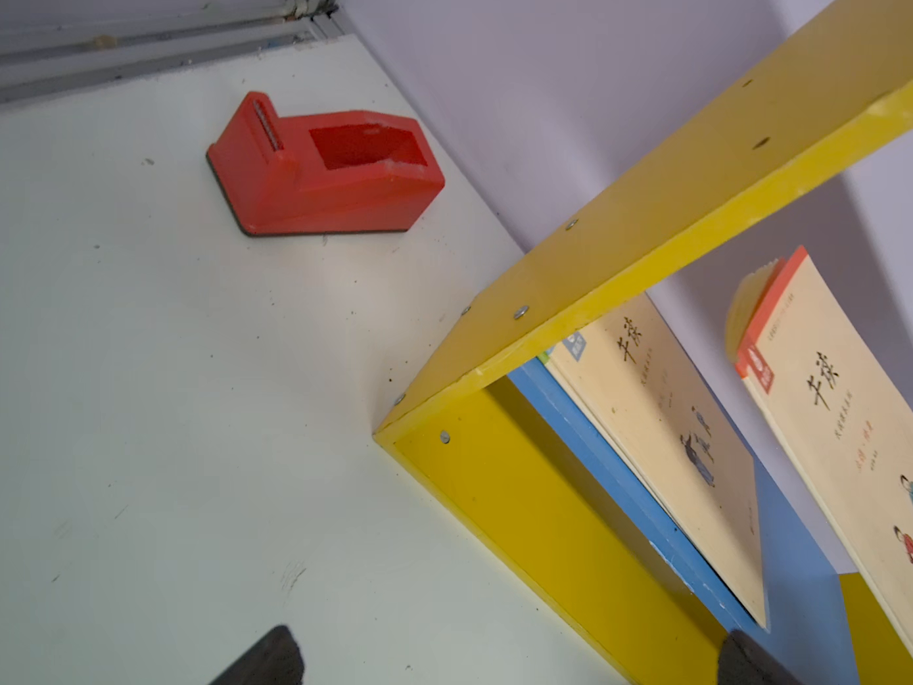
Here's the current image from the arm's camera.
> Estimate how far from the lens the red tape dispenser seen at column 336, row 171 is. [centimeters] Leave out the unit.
30.3
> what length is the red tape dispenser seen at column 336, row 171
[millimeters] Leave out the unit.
155
